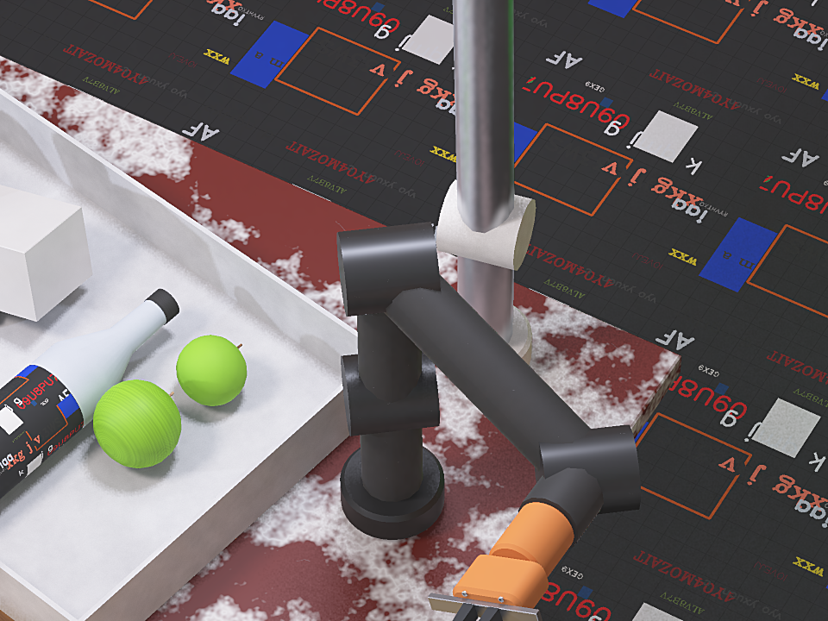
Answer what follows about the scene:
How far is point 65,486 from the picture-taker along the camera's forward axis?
317.4 centimetres

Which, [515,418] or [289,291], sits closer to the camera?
[515,418]

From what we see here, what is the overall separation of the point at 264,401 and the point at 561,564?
723 mm

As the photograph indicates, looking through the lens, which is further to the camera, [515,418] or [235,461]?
[235,461]

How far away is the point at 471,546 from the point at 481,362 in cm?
31.8

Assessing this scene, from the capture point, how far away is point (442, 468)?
10.329ft

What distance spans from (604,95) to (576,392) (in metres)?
1.122

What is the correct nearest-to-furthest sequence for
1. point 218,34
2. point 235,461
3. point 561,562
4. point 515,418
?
point 515,418 → point 235,461 → point 561,562 → point 218,34

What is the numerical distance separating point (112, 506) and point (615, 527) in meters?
0.889

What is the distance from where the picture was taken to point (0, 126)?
135.01 inches

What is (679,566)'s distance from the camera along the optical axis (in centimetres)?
385.8

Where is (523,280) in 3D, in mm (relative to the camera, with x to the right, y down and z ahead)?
(130, -35, 4120)

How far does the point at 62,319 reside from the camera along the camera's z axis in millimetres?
3298

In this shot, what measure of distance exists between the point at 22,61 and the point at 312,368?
4.002 feet

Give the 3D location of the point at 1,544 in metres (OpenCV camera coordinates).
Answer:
(-0.372, 0.211, 3.134)

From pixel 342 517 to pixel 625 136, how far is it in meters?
1.223

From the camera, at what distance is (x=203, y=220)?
338.0 centimetres

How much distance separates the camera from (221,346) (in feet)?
10.479

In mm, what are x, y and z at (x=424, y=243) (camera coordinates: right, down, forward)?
(9, -55, 2868)

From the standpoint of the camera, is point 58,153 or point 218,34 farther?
point 218,34

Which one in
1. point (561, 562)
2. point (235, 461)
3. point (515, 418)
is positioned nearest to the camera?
point (515, 418)

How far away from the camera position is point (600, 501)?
2851 millimetres

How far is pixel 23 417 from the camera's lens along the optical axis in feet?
10.279
